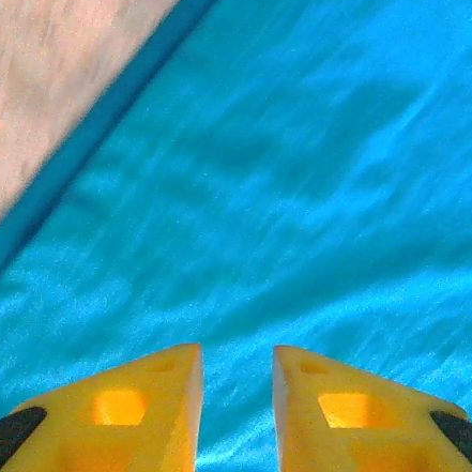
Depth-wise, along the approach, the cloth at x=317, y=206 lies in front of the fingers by 9 cm.
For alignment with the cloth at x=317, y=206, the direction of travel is right.
